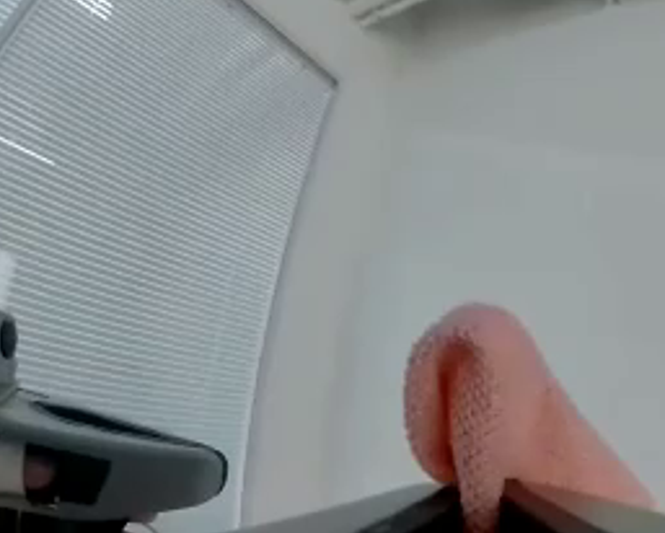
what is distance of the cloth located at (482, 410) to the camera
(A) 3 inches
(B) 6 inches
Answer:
A
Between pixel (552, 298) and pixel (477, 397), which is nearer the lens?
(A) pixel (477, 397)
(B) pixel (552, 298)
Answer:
A
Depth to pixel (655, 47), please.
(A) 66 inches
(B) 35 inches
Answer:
B
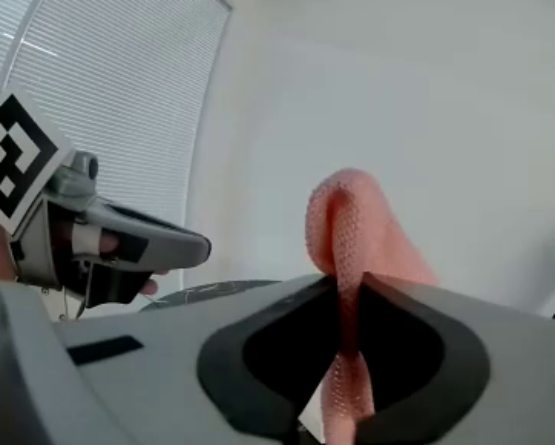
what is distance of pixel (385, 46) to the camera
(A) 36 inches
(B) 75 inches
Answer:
A
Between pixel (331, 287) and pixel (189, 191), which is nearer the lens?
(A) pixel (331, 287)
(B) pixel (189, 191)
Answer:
A
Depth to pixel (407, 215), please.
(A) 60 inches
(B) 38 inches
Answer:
B
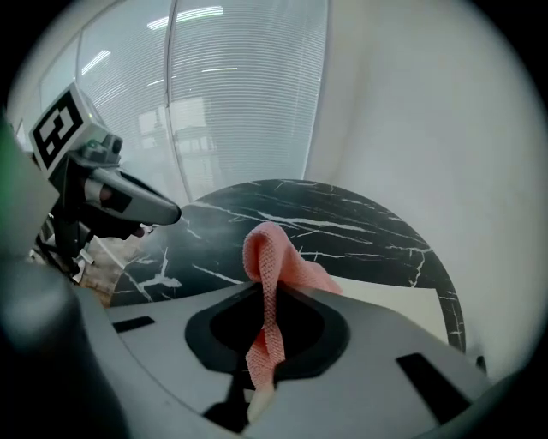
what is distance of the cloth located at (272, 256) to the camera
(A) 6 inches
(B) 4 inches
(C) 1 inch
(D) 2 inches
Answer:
B
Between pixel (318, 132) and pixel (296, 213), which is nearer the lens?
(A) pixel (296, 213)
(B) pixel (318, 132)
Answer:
A
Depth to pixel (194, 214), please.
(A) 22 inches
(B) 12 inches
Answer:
B
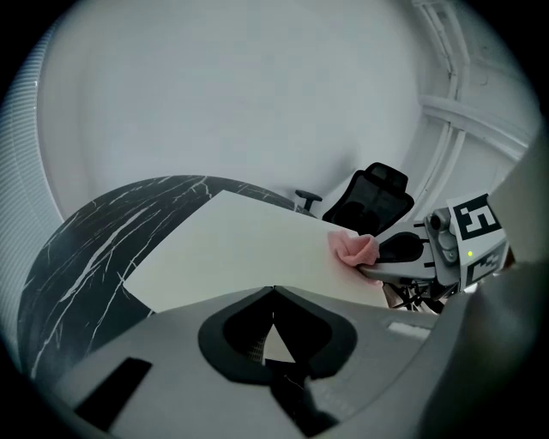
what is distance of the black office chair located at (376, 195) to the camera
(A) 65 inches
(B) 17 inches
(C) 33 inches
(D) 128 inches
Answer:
C
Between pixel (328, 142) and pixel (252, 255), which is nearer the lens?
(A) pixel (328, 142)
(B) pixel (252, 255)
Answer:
B
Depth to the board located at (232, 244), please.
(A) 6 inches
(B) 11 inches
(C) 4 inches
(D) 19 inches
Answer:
A
